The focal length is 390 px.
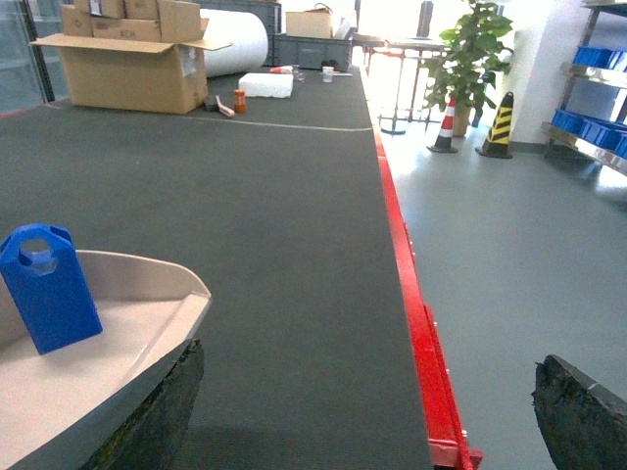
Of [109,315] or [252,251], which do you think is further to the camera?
[252,251]

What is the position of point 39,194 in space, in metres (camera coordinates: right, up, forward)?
(-0.603, 0.102, 0.839)

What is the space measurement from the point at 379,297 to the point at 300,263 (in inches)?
5.95

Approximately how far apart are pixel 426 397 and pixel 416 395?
0.043ft

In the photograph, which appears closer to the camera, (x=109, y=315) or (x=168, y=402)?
(x=168, y=402)

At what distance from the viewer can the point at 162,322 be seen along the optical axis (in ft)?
1.109

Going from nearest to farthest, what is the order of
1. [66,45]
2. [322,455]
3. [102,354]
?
1. [102,354]
2. [322,455]
3. [66,45]

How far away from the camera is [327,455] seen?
372 millimetres

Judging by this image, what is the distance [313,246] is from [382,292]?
17.4 centimetres

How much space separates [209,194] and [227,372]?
536 millimetres

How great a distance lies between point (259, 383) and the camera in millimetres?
438

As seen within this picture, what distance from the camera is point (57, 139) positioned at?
3.802ft

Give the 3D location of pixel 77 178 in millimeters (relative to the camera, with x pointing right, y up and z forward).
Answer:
(-574, 150, 925)

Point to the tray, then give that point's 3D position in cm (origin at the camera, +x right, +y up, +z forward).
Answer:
(128, 334), at (-16.0, -7.8, 32.7)

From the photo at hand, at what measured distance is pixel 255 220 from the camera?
797 mm

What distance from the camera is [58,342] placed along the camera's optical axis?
0.310 m

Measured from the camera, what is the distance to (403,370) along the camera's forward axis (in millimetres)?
467

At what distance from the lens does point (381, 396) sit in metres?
0.434
